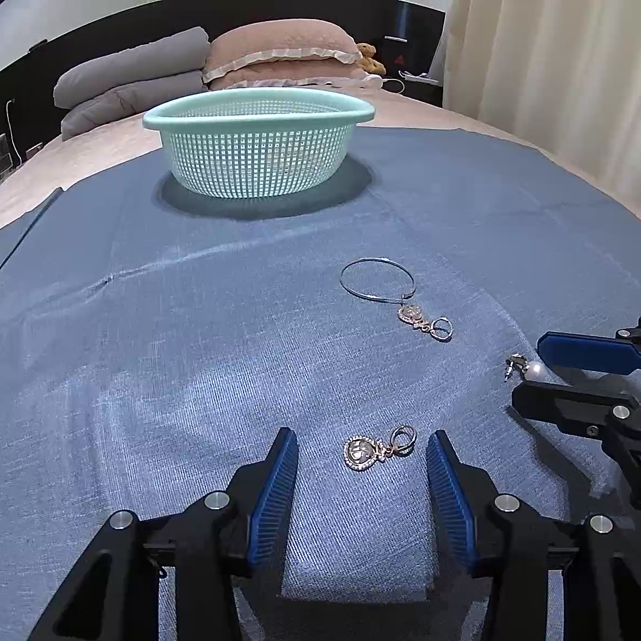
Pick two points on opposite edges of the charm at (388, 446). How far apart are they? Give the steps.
Actual size ≈ 2.8 cm
Edges: (343, 457), (415, 440)
Size in the image = √((415 − 343)² + (457 − 440)²) = 74 px
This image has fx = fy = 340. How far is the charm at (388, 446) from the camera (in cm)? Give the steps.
Depth = focal length × actual size / size in the image = 340 × 2.8 / 74 = 12.9 cm
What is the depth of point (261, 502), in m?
0.077
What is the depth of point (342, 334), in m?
0.156
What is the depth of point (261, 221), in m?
0.215
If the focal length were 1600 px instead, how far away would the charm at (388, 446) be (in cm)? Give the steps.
Depth = focal length × actual size / size in the image = 1600 × 2.8 / 74 = 60.5 cm
